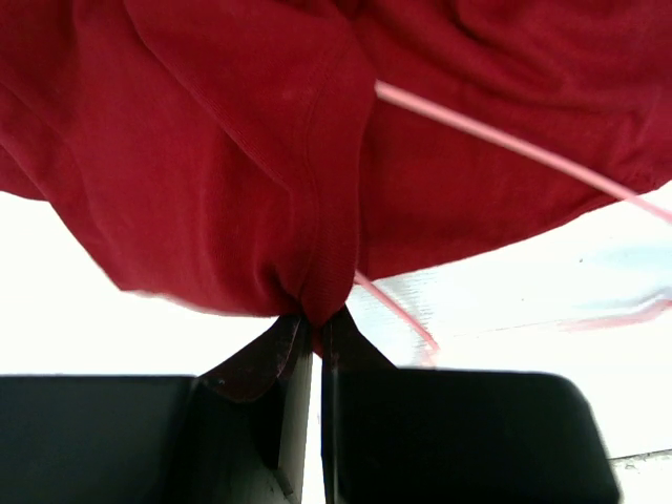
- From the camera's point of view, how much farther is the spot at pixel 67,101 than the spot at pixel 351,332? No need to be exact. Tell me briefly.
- About 61 mm further away.
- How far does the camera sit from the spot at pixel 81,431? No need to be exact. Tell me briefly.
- Looks like 31 mm.
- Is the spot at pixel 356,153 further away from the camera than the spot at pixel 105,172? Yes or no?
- no
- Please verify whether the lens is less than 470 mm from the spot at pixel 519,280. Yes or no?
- yes
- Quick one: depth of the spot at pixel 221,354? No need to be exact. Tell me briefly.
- About 246 mm.
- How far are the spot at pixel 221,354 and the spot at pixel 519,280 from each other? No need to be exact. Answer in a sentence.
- The distance is about 183 mm.
